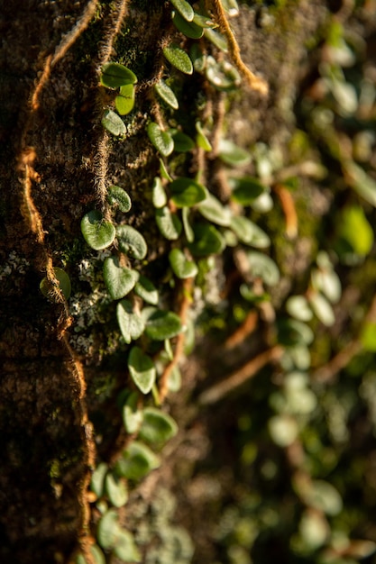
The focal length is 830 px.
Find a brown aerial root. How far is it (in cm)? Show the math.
Pixel: (178, 340)
Edge pixels: (160, 403), (191, 278)
Size in pixels = √((191 - 160)² + (403 - 278)²) = 129 px
Physical size ≈ 4.1 cm
Distance from the camera = focal length × physical size / size in pixels = 830 × 4.1 / 129 = 26.4 cm
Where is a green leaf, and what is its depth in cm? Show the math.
Pixel: (142, 369)
Edge pixels: (134, 347), (148, 393)
Size in pixels = √((148 - 134)² + (393 - 347)²) = 48 px
Physical size ≈ 1.5 cm
Distance from the camera = focal length × physical size / size in pixels = 830 × 1.5 / 48 = 25.9 cm
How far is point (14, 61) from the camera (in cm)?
24.0
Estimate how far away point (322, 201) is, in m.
0.320
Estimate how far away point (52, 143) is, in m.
0.240
